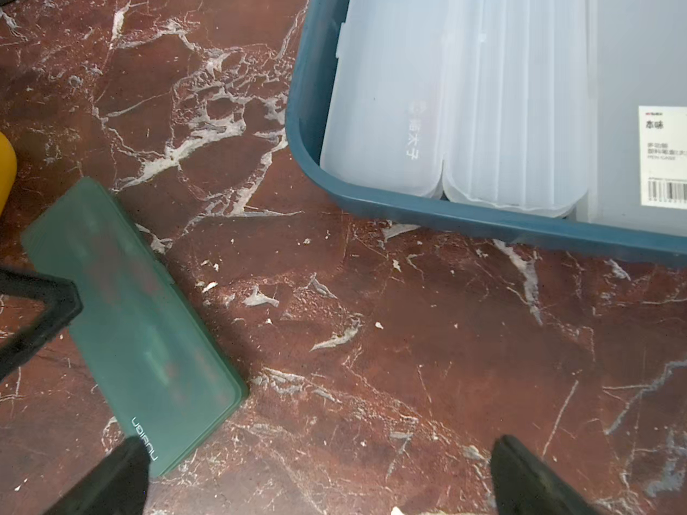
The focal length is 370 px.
### Which one's nearer, the surface at (106, 265) or the surface at (193, 436)?
surface at (193, 436)

### At what distance from the camera does the surface at (5, 501) appear in cm? Just the number.
23.4

### Need depth of the surface at (377, 116) from the camera. Give it in cm. Just the number.
23.1

